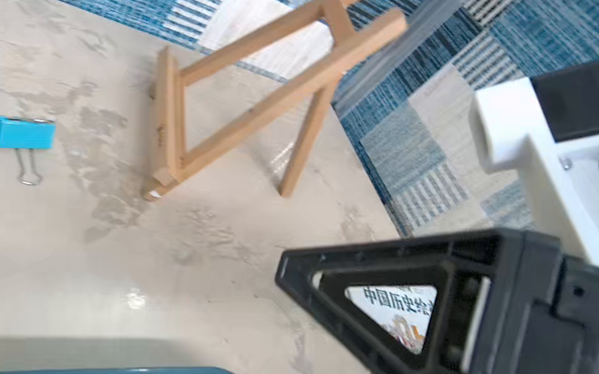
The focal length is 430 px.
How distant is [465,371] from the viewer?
15.0 cm

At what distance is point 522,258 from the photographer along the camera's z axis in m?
0.152

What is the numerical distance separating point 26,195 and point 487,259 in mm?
327

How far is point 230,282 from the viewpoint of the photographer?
43.5 centimetres

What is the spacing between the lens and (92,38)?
496 mm

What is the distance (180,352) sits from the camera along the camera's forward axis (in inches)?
13.81

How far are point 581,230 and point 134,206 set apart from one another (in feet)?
1.081

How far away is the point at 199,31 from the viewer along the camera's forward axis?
26.36 inches

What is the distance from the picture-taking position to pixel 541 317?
5.90 inches

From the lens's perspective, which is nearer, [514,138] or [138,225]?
[514,138]

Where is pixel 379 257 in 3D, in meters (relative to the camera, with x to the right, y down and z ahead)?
(0.027, 0.025, 0.178)

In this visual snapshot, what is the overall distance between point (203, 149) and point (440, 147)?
504 mm

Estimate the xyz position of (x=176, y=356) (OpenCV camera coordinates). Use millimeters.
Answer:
(-102, 133, 346)

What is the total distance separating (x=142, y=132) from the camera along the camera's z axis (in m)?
0.466

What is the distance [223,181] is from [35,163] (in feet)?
0.741

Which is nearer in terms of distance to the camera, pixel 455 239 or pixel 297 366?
pixel 455 239
